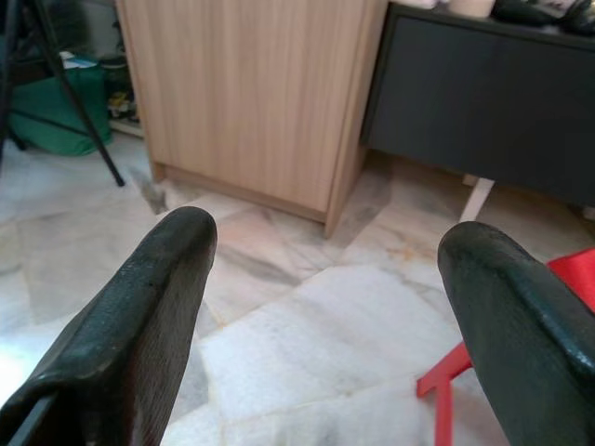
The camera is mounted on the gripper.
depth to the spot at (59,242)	0.934 meters
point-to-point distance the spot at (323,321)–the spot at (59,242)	0.678 meters
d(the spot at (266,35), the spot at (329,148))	0.273 meters
